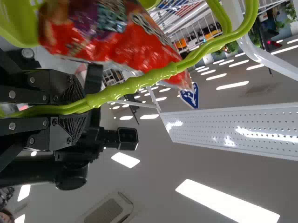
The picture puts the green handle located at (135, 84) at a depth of 14.5 centimetres.
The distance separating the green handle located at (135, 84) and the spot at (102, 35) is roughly 9.6 centimetres.
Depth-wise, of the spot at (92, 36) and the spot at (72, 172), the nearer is the spot at (92, 36).
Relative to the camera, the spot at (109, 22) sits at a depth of 20.1 centimetres.
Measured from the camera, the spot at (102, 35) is 20.4 centimetres away.
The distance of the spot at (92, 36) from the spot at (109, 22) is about 2.4 centimetres.
